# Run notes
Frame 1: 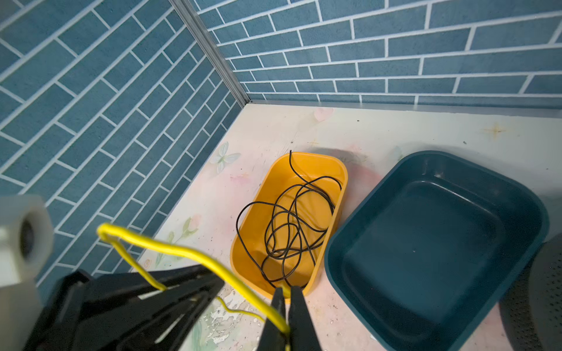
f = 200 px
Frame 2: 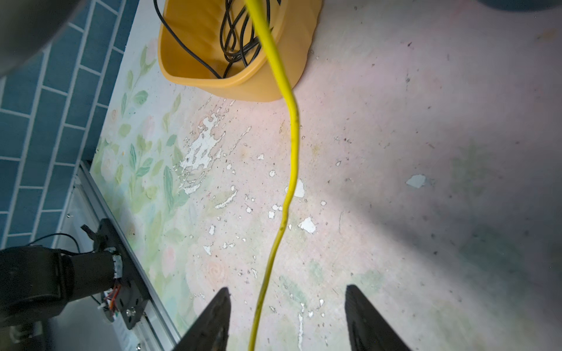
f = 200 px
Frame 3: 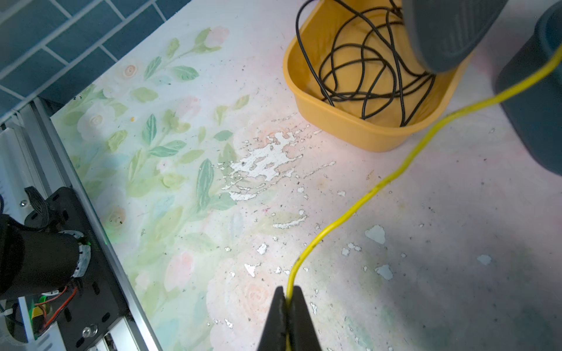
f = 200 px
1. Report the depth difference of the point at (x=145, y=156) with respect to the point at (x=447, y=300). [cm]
Behind the point at (x=447, y=300), at a greater camera distance, sits the point at (x=145, y=156), by 9.8 centimeters.
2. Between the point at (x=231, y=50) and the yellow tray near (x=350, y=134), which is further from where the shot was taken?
Comparing how far the yellow tray near (x=350, y=134) and the point at (x=231, y=50) are from the camera, the farther is the point at (x=231, y=50).
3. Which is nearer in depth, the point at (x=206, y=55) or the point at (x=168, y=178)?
Looking at the point at (x=206, y=55) and the point at (x=168, y=178), the camera sits closer to the point at (x=168, y=178).
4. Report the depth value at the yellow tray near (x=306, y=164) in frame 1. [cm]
Judging by eye, the yellow tray near (x=306, y=164) in frame 1 is 42.0 centimeters from the camera.
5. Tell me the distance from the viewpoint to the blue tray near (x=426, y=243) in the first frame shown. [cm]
Relative to the camera, the blue tray near (x=426, y=243) in the first frame shown sits at a depth of 29.9 centimeters.
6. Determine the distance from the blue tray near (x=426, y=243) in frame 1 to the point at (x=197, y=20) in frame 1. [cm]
The distance from the blue tray near (x=426, y=243) in frame 1 to the point at (x=197, y=20) in frame 1 is 73.9 centimeters.
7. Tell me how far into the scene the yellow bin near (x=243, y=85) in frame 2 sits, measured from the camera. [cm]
Relative to the camera, the yellow bin near (x=243, y=85) in frame 2 sits at a depth of 16.1 centimeters.
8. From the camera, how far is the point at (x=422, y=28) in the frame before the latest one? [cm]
Measured from the camera, the point at (x=422, y=28) in the frame before the latest one is 15.1 centimeters away.
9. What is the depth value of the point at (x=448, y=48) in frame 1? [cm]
The estimated depth of the point at (x=448, y=48) in frame 1 from the camera is 34.0 centimeters.
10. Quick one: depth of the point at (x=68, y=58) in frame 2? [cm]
The point at (x=68, y=58) in frame 2 sits 39.9 centimeters from the camera.
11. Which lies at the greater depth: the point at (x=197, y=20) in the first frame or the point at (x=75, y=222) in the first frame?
Of the point at (x=197, y=20) in the first frame and the point at (x=75, y=222) in the first frame, the more remote from the camera is the point at (x=197, y=20) in the first frame.
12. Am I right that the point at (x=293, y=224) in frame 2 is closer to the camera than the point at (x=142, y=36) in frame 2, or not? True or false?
true
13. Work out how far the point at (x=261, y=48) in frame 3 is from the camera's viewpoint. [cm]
In camera coordinates, the point at (x=261, y=48) in frame 3 has a depth of 31.1 centimeters.
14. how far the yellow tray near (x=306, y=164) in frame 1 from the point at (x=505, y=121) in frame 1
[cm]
A string stretched from the yellow tray near (x=306, y=164) in frame 1 to the point at (x=505, y=121) in frame 1 would measure 34.9 centimeters.
